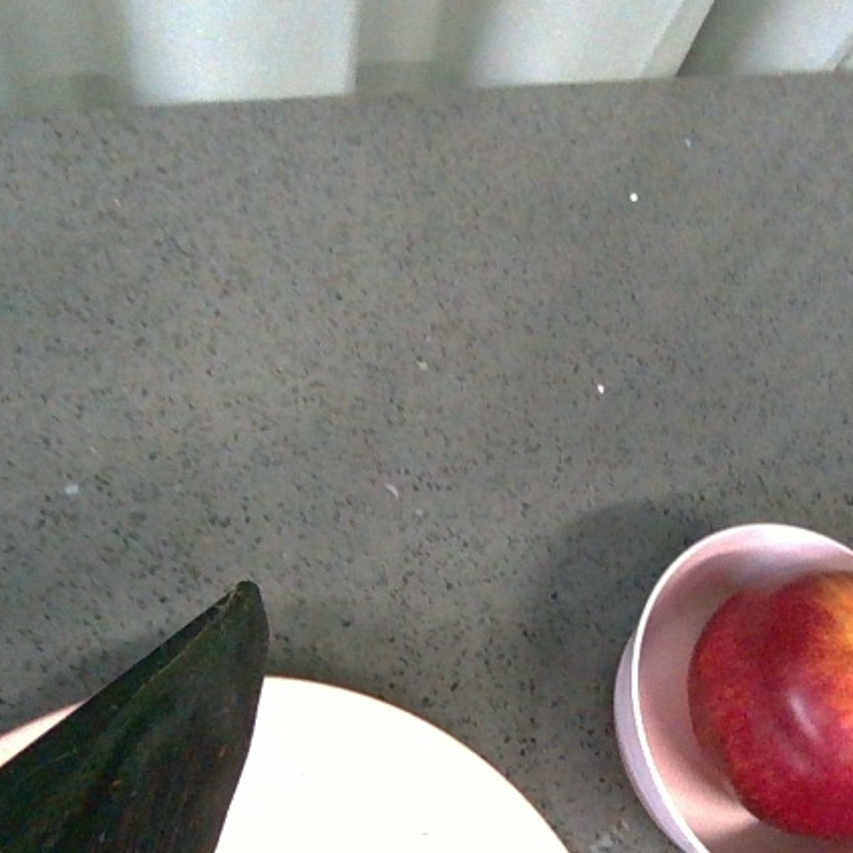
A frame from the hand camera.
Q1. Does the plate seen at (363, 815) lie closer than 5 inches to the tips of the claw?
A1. No

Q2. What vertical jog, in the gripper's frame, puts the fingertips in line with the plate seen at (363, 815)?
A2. Down: 5.6 inches

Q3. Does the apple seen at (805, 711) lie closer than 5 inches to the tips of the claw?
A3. No

